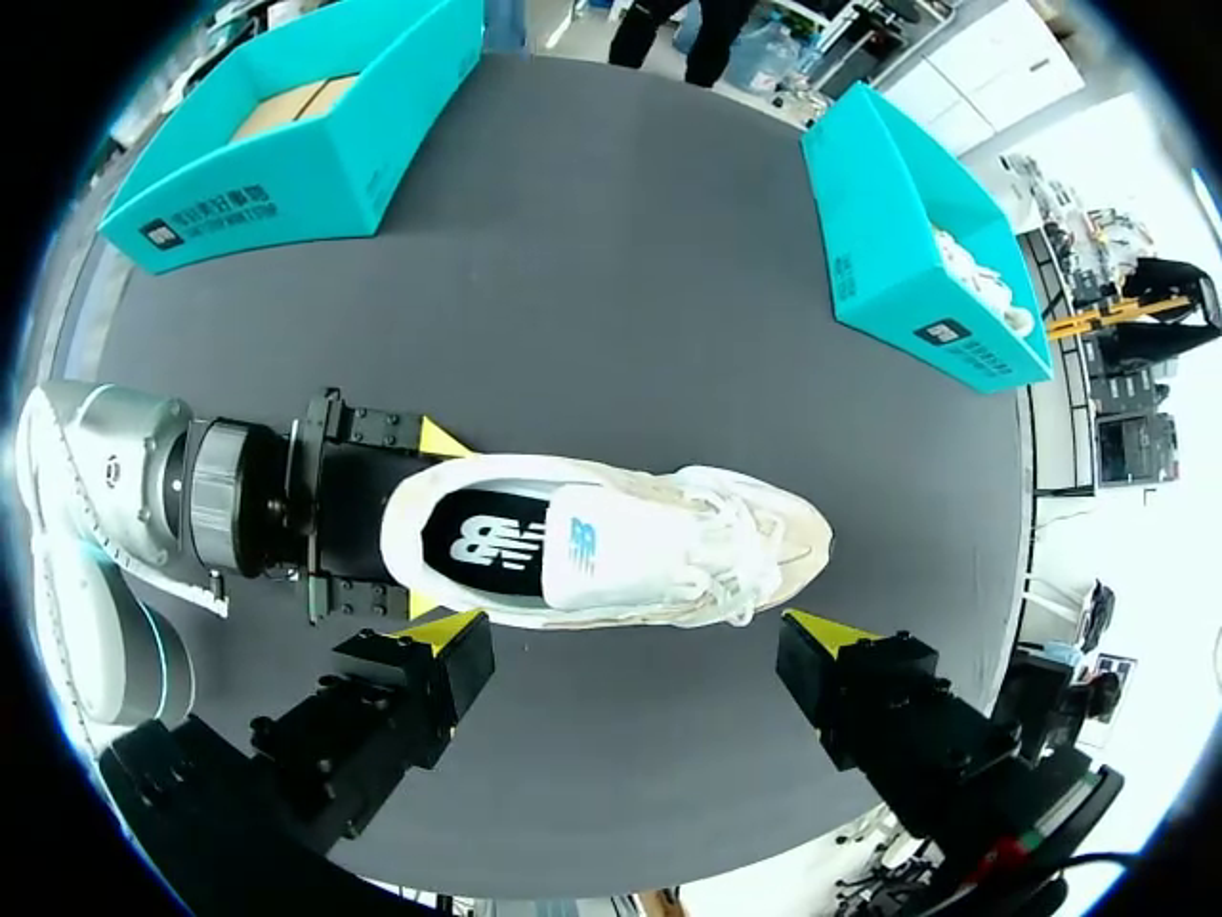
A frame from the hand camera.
To grasp the white tongue, what opening width is needed?
Answer:
6.9 centimeters
What's the length of the vector from the insole at [482, 533] to the white tongue at [613, 545]?
Answer:
8.4 centimeters
What is the depth value of the insole?
Answer:
21.9 centimeters
